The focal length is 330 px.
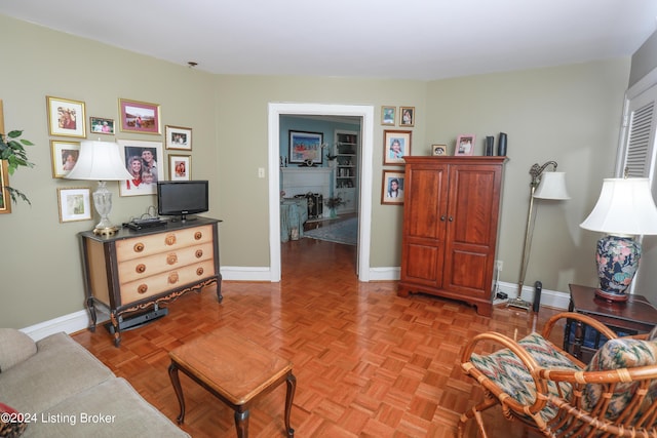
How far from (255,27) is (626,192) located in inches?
101

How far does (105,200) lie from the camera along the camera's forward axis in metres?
2.59

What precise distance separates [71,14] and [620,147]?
4329mm

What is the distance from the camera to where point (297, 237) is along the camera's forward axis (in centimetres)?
612

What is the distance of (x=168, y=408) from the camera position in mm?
1891

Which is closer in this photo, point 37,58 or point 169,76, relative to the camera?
point 37,58

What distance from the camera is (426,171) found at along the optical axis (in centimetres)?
326

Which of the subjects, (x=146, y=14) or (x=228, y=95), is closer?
(x=146, y=14)

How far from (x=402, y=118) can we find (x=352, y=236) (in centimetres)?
280

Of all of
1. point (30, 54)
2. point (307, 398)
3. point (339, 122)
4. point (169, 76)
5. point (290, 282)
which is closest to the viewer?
point (307, 398)

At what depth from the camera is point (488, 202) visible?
302 cm

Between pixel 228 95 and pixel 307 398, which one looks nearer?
pixel 307 398

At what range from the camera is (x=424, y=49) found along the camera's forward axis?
2752 millimetres

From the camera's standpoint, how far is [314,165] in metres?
7.68

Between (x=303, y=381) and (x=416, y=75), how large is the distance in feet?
10.1

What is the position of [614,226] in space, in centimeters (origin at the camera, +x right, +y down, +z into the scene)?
(162, 4, 189)

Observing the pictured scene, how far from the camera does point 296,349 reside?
2.51 meters

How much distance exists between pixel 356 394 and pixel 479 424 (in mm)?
735

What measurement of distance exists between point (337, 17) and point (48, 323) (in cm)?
309

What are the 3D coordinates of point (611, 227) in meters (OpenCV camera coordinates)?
(1.60, 0.05, 1.90)

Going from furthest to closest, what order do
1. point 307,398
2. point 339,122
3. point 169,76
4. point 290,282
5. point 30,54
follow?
point 339,122 → point 290,282 → point 169,76 → point 30,54 → point 307,398

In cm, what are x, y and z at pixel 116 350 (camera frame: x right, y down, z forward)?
(-156, 97, 246)

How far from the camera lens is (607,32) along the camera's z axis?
2.35 metres
